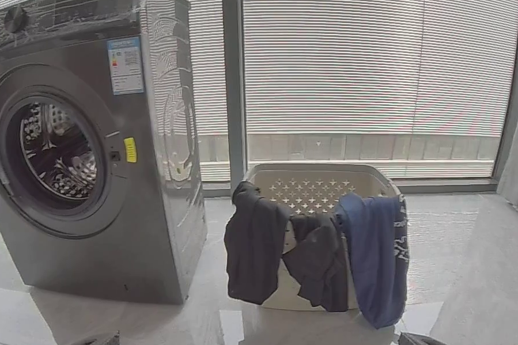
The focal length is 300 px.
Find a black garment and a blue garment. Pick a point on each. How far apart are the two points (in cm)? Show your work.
Black garment: pixel (317, 261), depth ≈ 63.7 cm
Blue garment: pixel (375, 224), depth ≈ 61.8 cm
Difference in the image plane ≈ 14.7 cm
Depth difference = 63.7 − 61.8 = 1.9 cm
Total distance = √(difference in the image plane² + depth difference²) = √(14.7² + 1.9²) = 14.8 cm
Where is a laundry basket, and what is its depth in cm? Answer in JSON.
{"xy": [310, 187], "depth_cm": 89.6}
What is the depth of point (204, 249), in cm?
108.9
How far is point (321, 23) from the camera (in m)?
1.200
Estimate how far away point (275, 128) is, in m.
1.412
